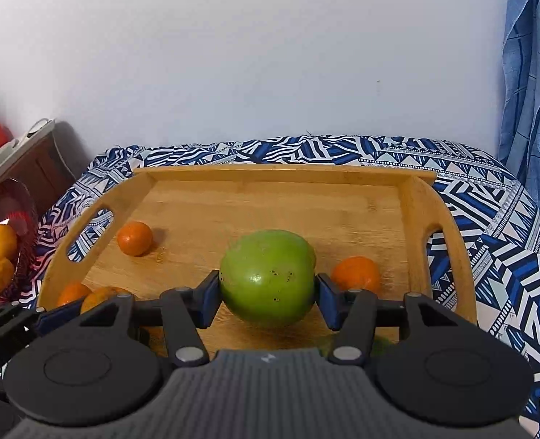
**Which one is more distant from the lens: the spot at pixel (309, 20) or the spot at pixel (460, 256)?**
The spot at pixel (309, 20), I'd say.

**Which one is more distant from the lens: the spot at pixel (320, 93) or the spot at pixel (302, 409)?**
The spot at pixel (320, 93), I'd say.

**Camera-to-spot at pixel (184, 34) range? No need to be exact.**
The camera is 0.35 metres from the spot at pixel (184, 34).

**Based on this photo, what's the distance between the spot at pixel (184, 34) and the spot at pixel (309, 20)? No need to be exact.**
My estimate is 0.20 metres.

